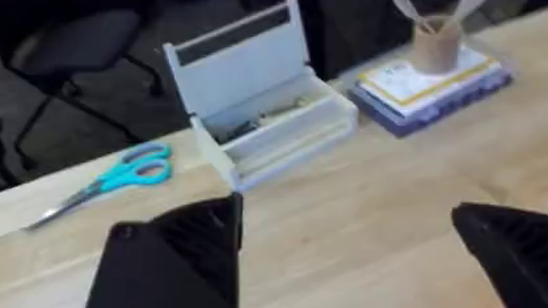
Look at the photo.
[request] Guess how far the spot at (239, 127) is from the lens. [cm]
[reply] 65.4 cm
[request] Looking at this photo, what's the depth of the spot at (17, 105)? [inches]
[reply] 89.2 in
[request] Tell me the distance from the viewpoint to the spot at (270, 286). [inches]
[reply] 18.6 in
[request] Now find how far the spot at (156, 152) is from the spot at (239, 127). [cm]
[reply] 11.7 cm
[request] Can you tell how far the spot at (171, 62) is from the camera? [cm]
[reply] 57.6 cm
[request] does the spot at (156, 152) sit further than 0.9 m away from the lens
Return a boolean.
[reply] false
